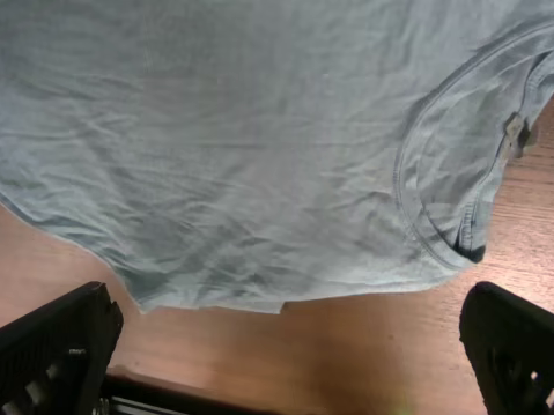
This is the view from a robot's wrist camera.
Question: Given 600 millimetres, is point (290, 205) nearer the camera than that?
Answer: yes

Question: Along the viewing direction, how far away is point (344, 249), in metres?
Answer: 0.324 metres

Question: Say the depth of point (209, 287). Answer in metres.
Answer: 0.380 metres

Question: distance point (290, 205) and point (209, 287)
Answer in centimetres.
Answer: 12.9 centimetres

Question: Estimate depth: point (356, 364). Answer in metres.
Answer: 0.377 metres

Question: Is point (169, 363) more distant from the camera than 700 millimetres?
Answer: no

